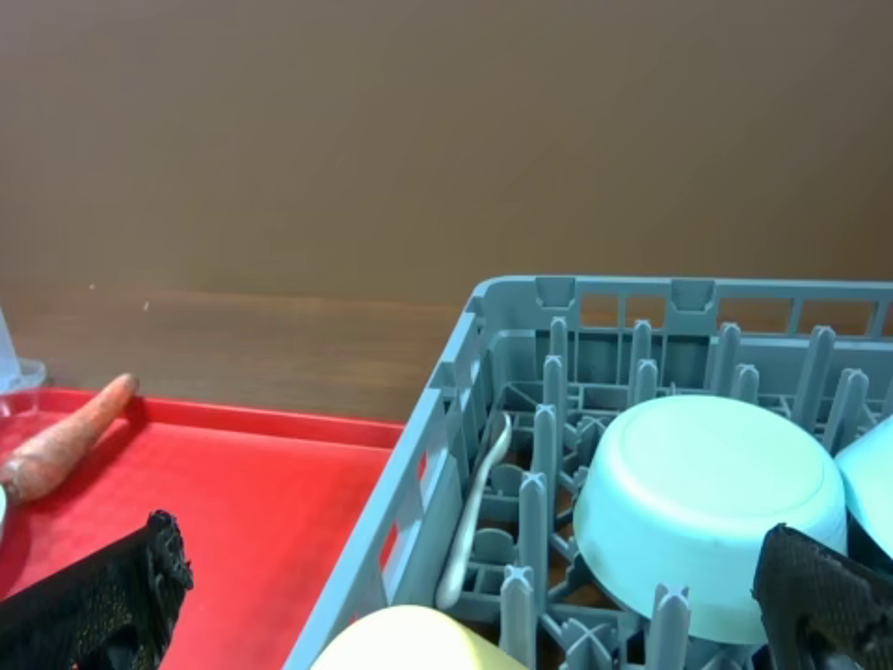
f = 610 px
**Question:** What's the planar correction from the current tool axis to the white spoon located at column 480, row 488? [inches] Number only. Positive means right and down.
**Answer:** 0.2, 6.2

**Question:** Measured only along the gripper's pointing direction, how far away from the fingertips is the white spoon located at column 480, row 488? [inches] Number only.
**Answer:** 8.3

